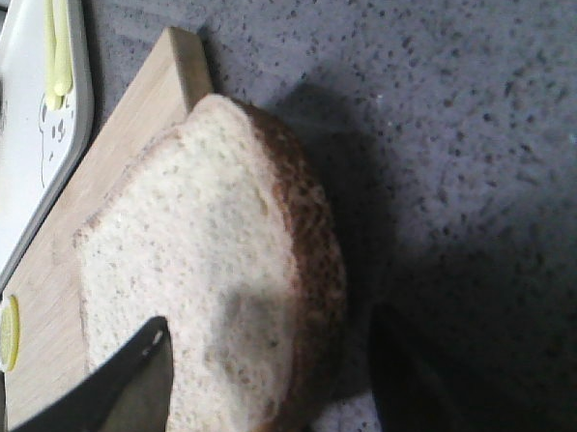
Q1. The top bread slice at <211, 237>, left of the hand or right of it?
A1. Left!

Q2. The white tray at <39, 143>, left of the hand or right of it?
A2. Left!

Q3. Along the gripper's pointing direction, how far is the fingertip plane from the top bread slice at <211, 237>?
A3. Approx. 0.028 m.

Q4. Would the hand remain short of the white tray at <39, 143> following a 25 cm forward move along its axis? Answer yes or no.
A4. Yes

